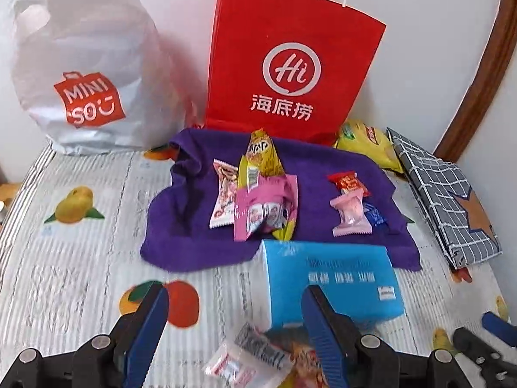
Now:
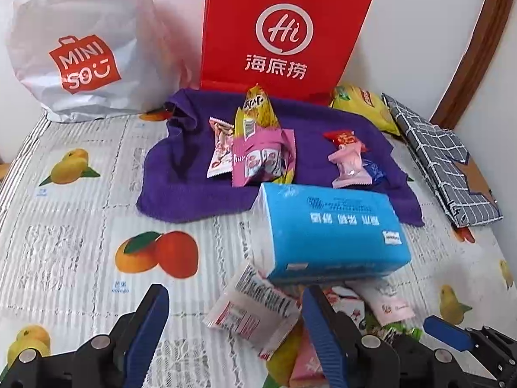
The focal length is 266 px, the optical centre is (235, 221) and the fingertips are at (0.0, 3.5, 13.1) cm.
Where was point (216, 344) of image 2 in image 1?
out of view
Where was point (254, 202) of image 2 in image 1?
[254, 256]
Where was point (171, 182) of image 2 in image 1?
[174, 235]
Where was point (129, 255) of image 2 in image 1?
[133, 303]
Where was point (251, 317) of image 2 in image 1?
[247, 369]
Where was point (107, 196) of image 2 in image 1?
[111, 240]
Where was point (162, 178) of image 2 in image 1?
[165, 230]
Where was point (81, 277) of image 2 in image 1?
[86, 322]
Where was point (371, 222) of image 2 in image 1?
[368, 278]
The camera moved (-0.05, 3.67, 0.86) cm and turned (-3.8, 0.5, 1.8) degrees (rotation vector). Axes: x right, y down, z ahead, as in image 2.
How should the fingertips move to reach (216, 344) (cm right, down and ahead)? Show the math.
Same point in image 1: out of view, so can't triangulate
Depth by eye: about 21.1 cm
Right of the camera: about -1.6 cm
Down from the camera: about 10.5 cm
From the fingertips = (right, down, depth) - fingertips = (-1.6, 10.5, 21.1) - (0.0, 3.5, 13.1) = (-1.6, 7.0, 8.0) cm
Is that point where the fingertips would close? no
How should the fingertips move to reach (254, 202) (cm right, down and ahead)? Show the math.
Same point in image 1: (254, 256)
Lens distortion: small
Without the rotation = (254, 256) rotated by (3.8, -0.5, -1.8) degrees = (252, 238)
Shift in y = 238 - 202 = 36 px
Pixels from centre = 238 - 221 = 17 px
Depth = (focal length * move down - pixels from centre * move ahead) / shift = (266 * 3.67 - 17 * 0.86) / 36 = (976.22 - 14.62) / 36 = 961.6 / 36 = 26.7 cm
Right of the camera = (x - centre x) * depth / focal length = (254 - 235) * 26.7 / 266 = 1.9 cm
Down from the camera = (y - centre y) * depth / focal length = (202 - 221) * 26.7 / 266 = -1.9 cm
From the fingertips = (right, down, depth) - fingertips = (1.9, -1.9, 26.7) - (0.0, 3.5, 13.1) = (1.9, -5.4, 13.6) cm
Is that point where the fingertips would close? no
